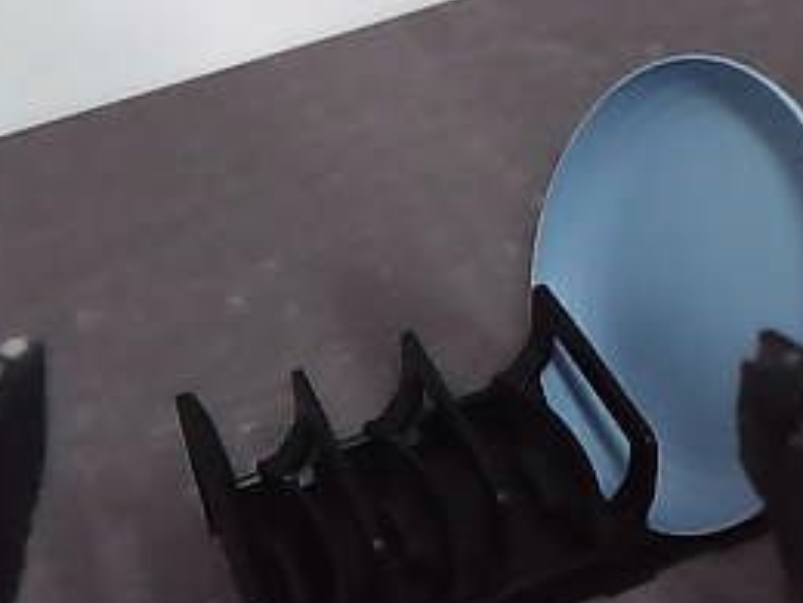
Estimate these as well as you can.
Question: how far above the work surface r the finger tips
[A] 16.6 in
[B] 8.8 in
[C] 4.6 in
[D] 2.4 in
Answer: [A] 16.6 in

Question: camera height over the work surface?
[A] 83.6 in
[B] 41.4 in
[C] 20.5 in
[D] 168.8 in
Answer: [C] 20.5 in

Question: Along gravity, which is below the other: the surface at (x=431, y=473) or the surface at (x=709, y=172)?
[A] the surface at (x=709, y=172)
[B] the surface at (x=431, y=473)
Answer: [B] the surface at (x=431, y=473)

